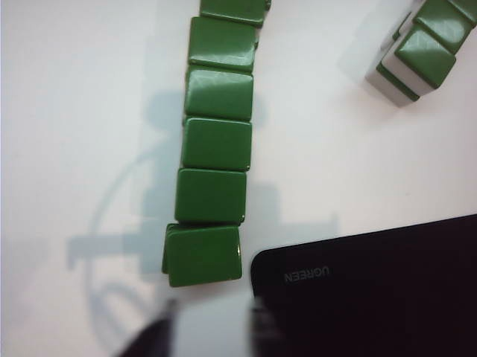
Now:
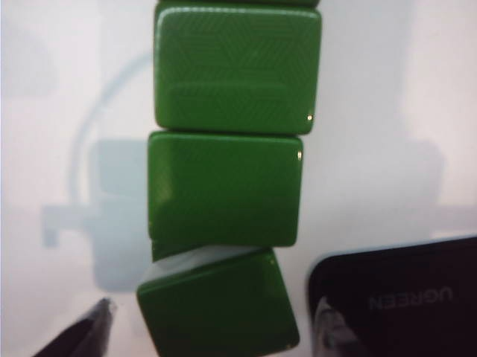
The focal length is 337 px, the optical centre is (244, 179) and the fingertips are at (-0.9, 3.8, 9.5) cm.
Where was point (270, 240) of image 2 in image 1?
[233, 217]
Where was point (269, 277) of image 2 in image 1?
[233, 236]
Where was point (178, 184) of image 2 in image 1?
[191, 191]
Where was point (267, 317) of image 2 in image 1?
[232, 257]
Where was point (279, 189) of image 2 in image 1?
[237, 194]
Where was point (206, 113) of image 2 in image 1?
[205, 160]
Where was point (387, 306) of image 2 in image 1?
[295, 279]
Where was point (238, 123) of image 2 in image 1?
[219, 164]
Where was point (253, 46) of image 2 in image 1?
[225, 133]
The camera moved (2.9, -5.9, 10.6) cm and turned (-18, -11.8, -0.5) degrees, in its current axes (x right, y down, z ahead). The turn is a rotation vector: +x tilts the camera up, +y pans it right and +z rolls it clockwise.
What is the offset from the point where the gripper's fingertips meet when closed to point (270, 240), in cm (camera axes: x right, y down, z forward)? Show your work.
Same point in image 1: (233, 217)
Lens distortion: small
Corrected for the turn = (233, 217) rotated by (18, 11.8, 0.5) degrees = (304, 110)
Shift in y = 110 - 240 = -130 px
Pixels from centre = 110 - 179 = -69 px
Depth = (focal length * move down - pixels from centre * move ahead) / shift = (337 * (-5.9) - (-69) * 10.6) / (-130) = (-1988.3 - (-731.4)) / (-130) = -1256.9 / (-130) = 9.7 cm
Right of the camera = (x - centre x) * depth / focal length = (270 - 244) * 9.7 / 337 = 0.7 cm
Down from the camera = (y - centre y) * depth / focal length = (240 - 179) * 9.7 / 337 = 1.8 cm
Offset = (right, down, depth) - fingertips = (0.7, 1.8, 9.7) - (-0.9, 3.8, 9.5) = (1.6, -2.0, 0.2) cm
Between the fingers? maybe
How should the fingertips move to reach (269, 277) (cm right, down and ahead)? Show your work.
Same point in image 1: (233, 236)
Lens distortion: small
Corrected for the turn = (233, 236) rotated by (18, 11.8, 0.5) degrees = (303, 129)
Shift in y = 129 - 277 = -148 px
Pixels from centre = 129 - 179 = -50 px
Depth = (focal length * move down - pixels from centre * move ahead) / shift = (337 * (-5.9) - (-50) * 10.6) / (-148) = (-1988.3 - (-530)) / (-148) = -1458.3 / (-148) = 9.9 cm
Right of the camera = (x - centre x) * depth / focal length = (269 - 244) * 9.9 / 337 = 0.7 cm
Down from the camera = (y - centre y) * depth / focal length = (277 - 179) * 9.9 / 337 = 2.9 cm
Offset = (right, down, depth) - fingertips = (0.7, 2.9, 9.9) - (-0.9, 3.8, 9.5) = (1.6, -0.9, 0.4) cm
Between the fingers? maybe
